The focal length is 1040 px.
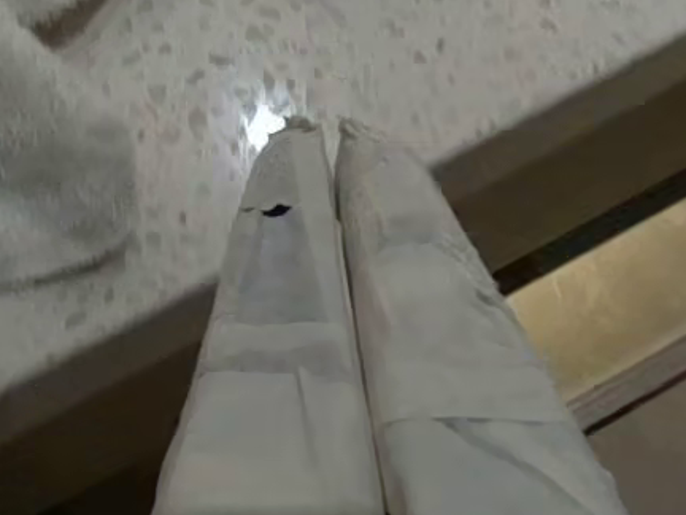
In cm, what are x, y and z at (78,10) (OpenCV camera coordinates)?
(-5.7, -5.3, 21.5)

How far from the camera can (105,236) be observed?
0.637 feet

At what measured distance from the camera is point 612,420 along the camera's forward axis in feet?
2.586

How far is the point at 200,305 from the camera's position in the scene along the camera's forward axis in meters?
0.207

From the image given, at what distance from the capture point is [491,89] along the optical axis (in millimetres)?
219

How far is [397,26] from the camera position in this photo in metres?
0.221

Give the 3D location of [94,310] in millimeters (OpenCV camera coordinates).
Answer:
(-48, 10, 196)

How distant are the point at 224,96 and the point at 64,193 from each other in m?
0.041

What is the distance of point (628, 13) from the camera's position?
0.228 meters

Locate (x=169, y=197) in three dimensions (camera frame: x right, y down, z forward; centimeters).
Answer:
(-3.5, -1.2, 20.4)

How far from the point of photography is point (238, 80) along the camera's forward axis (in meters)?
0.214

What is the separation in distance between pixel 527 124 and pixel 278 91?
0.053 m

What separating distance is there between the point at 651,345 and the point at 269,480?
0.753 m

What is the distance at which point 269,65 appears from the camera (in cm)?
21.6

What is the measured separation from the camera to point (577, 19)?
0.742 feet
